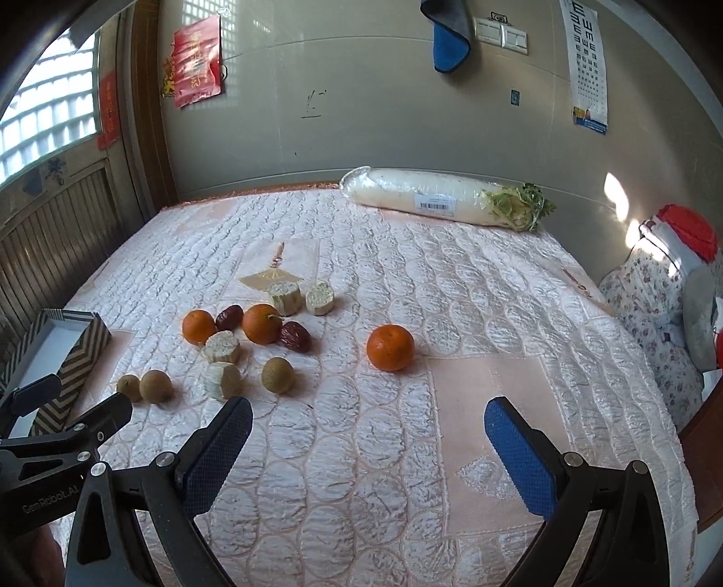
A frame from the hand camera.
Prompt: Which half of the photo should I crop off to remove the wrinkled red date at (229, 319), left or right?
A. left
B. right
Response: A

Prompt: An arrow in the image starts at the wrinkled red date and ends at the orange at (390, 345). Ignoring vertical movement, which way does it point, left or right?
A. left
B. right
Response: B

